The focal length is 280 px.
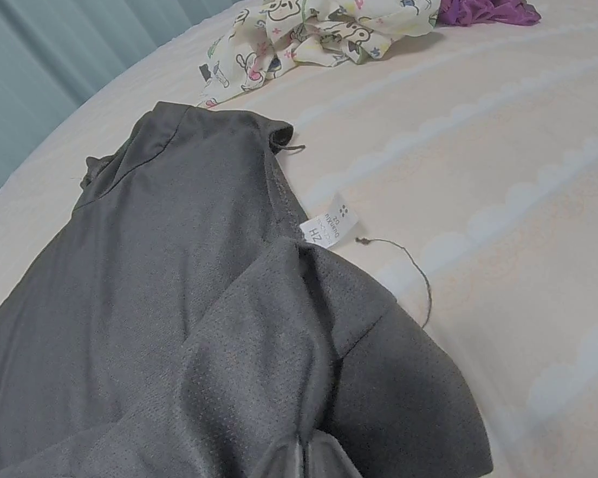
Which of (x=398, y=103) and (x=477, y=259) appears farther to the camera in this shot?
(x=398, y=103)

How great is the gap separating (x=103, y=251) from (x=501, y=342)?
10.95 inches

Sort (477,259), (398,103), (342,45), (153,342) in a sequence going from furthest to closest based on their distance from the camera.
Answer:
(342,45) > (398,103) > (153,342) > (477,259)

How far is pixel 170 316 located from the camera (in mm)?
147

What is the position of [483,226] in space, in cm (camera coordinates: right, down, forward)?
(9.1, -0.9, 12.6)

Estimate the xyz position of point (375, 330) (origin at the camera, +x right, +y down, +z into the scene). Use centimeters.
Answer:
(3.1, 3.6, 10.6)

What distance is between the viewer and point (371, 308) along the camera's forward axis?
0.11 metres

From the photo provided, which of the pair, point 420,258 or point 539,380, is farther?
point 420,258

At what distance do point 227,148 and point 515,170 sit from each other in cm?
19.9

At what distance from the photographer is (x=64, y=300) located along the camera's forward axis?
19.5 centimetres

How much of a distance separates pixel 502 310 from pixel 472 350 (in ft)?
0.07

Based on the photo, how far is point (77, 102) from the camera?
3.920 feet

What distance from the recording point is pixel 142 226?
0.686 ft

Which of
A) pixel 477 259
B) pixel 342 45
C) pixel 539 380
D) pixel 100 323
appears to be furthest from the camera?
pixel 342 45

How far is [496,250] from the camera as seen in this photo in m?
0.12

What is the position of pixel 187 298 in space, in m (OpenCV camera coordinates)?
(-0.063, 0.032, 0.150)

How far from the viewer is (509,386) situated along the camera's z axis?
82mm

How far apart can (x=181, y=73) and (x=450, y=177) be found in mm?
523

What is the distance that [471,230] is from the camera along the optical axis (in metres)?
0.13

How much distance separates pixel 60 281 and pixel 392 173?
0.967 feet

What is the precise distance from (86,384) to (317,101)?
10.85 inches

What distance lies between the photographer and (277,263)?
125 mm

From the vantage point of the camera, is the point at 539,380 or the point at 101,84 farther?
the point at 101,84
